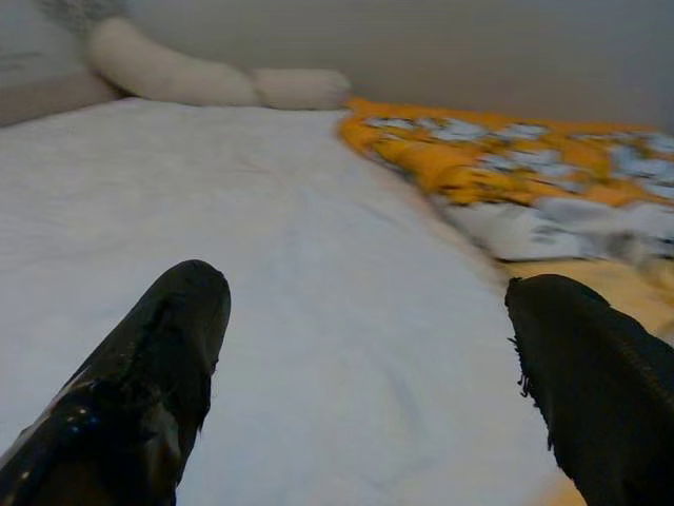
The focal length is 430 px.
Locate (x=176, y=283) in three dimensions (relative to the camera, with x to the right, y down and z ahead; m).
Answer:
(-0.033, 0.007, 0.088)

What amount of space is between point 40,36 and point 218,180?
72.5 cm

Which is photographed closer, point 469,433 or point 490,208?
point 469,433

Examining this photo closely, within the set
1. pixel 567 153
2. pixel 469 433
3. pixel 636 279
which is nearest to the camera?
pixel 469 433

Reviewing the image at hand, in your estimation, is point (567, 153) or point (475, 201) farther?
point (567, 153)

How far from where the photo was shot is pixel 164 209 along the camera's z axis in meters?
0.597

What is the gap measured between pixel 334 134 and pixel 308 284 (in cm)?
59.9

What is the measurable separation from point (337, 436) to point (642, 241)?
0.380 m

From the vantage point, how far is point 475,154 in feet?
2.779

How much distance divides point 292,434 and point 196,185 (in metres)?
0.484

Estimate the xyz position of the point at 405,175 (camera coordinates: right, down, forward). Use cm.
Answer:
(12.6, -13.2, 75.9)

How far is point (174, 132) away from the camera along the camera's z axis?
0.940 metres

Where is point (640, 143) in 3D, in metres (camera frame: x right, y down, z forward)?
(0.709, -0.247, 0.986)

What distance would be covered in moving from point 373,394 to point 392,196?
399mm

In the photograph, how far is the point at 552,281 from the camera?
9.2cm

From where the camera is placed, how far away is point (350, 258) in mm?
502

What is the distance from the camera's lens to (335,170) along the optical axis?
2.529 ft

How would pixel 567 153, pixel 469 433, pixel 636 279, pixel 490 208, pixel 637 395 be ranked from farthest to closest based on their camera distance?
pixel 567 153
pixel 490 208
pixel 636 279
pixel 469 433
pixel 637 395

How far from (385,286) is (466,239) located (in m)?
0.155

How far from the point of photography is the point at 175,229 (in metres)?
0.549

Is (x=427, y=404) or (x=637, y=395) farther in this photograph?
(x=427, y=404)

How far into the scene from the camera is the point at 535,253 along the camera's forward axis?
432 millimetres

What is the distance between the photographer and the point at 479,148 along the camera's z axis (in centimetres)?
88.4
